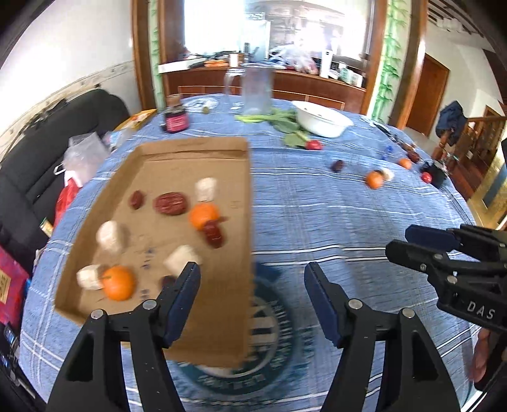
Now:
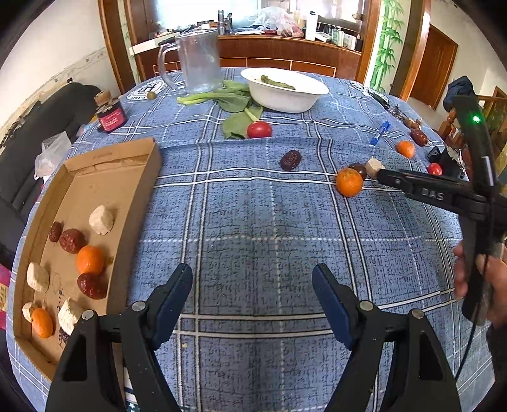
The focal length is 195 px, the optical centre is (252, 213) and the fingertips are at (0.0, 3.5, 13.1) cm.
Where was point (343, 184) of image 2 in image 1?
[371, 181]
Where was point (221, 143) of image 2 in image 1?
[290, 151]
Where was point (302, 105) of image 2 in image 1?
[336, 132]
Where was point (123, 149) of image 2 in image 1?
[213, 142]
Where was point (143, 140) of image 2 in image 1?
[236, 138]
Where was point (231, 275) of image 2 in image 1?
[324, 224]
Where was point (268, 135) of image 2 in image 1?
[320, 149]
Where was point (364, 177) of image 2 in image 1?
[382, 179]
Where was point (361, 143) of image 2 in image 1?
[377, 159]
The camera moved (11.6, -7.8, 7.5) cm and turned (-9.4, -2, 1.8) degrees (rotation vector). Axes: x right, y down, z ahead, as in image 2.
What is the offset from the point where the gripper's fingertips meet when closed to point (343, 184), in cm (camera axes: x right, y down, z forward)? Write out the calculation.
Same point in image 1: (371, 181)
Lens distortion: too large to triangulate
Estimated depth: about 18.9 cm
Right of the camera: about 9.6 cm
Down from the camera: about -3.0 cm
From the fingertips = (right, down, depth) - fingertips = (9.6, -3.0, 18.9) - (0.0, 3.5, 13.1) = (9.6, -6.5, 5.8) cm
Between the fingers? no
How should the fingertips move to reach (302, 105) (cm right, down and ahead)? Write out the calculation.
Same point in image 1: (336, 132)
Lens distortion: too large to triangulate
Estimated depth: about 27.0 cm
Right of the camera: about 8.0 cm
Down from the camera: about -17.3 cm
From the fingertips = (right, down, depth) - fingertips = (8.0, -17.3, 27.0) - (0.0, 3.5, 13.1) = (8.0, -20.8, 13.9) cm
Between the fingers? no
